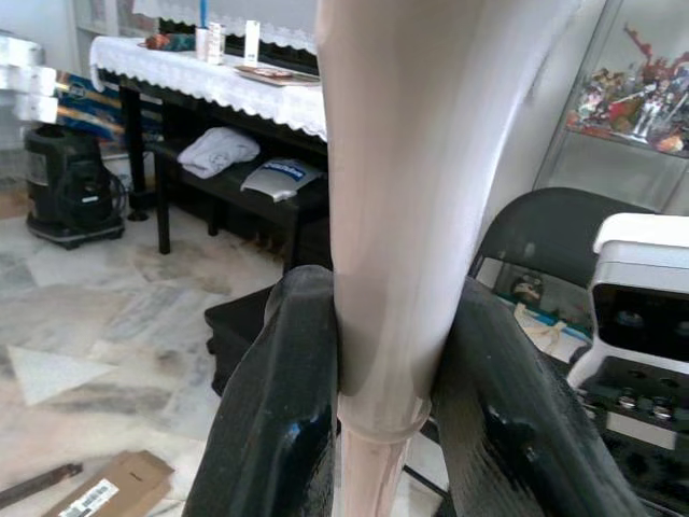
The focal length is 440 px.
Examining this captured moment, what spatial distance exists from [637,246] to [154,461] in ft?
3.520

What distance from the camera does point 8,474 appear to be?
90.2 cm

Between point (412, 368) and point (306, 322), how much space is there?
0.070ft

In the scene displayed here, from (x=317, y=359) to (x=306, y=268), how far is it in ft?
0.113

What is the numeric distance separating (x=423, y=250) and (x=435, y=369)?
3.1cm

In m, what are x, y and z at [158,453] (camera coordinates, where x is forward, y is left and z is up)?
(0.996, 0.441, -0.448)

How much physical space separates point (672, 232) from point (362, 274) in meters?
0.156

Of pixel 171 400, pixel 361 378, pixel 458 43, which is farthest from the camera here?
pixel 171 400

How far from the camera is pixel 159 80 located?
1.479 metres

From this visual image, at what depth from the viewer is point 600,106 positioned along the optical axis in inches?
48.53

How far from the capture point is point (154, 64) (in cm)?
147.0

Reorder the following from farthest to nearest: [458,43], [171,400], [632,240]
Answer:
[171,400] → [632,240] → [458,43]

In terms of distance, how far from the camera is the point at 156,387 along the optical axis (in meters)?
1.157

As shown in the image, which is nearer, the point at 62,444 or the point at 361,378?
the point at 361,378

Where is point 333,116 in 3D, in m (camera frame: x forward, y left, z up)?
(0.061, 0.002, 0.020)

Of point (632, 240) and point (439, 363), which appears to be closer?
point (439, 363)

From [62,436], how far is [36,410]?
0.113 meters

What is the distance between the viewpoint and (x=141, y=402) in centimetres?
110.8

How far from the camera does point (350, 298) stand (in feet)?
0.237

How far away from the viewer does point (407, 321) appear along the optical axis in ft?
0.232

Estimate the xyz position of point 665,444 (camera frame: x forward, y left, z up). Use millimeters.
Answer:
(160, -118, -68)

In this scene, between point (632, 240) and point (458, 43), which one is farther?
point (632, 240)

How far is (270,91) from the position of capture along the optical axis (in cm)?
126.5
